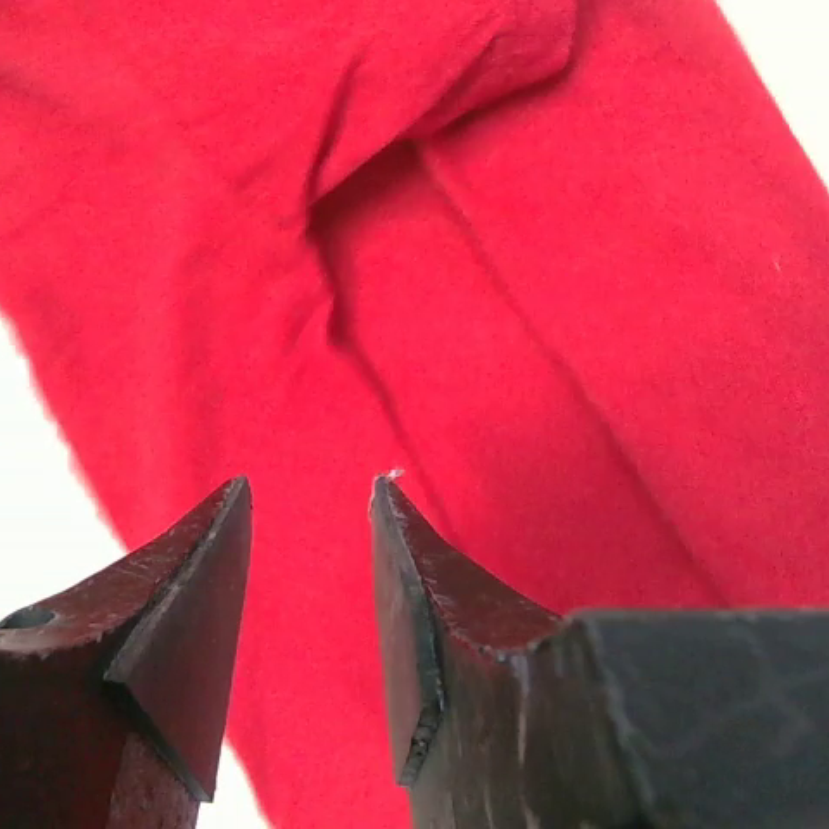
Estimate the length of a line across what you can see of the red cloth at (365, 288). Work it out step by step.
Physical size: about 25.4 cm
Edges: (75, 453), (751, 71)
Size in pixels = sqrt((751 - 75)^2 + (453 - 71)^2) = 776 px
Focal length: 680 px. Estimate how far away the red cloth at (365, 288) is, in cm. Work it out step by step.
Distance from the camera = focal length * physical size / size in pixels = 680 * 25.4 / 776 = 22.3 cm
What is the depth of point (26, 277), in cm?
24.9
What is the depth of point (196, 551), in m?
0.102
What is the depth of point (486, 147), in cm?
20.7
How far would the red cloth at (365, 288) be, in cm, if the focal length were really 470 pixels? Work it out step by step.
Distance from the camera = focal length * physical size / size in pixels = 470 * 25.4 / 776 = 15.4 cm
